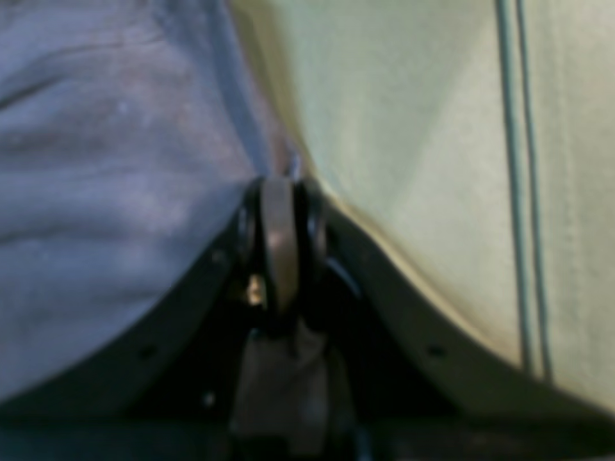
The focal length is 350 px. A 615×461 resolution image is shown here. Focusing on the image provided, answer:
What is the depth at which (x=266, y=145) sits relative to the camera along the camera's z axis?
0.380ft

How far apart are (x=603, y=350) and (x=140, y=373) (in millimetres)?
127

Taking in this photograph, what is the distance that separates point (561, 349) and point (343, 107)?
4.02 inches

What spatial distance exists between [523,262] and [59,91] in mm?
169

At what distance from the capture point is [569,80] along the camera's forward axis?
116 mm

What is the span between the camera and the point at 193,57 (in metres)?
0.123

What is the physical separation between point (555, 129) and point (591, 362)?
0.072 metres

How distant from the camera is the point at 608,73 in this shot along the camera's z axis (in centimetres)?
11.6

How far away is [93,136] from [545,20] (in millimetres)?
160

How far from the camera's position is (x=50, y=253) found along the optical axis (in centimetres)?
12.0

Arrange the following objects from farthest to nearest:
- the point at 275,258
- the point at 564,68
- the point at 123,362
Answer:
the point at 564,68, the point at 275,258, the point at 123,362

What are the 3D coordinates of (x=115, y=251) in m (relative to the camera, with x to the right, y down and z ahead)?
(-0.066, 0.007, 0.118)

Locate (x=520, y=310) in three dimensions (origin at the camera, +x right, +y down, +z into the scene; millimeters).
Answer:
(65, 25, 110)

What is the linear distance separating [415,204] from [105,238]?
10.5 cm

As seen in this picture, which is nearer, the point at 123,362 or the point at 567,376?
the point at 123,362

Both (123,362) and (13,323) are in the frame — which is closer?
(123,362)

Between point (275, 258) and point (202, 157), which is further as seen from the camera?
point (202, 157)

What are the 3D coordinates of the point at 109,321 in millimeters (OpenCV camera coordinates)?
(-68, 31, 117)

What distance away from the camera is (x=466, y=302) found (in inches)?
4.37

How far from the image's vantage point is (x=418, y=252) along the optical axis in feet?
0.373

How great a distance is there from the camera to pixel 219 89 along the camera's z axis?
0.120 metres

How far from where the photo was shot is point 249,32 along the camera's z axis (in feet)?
0.414

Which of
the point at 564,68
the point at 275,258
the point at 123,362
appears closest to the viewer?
the point at 123,362
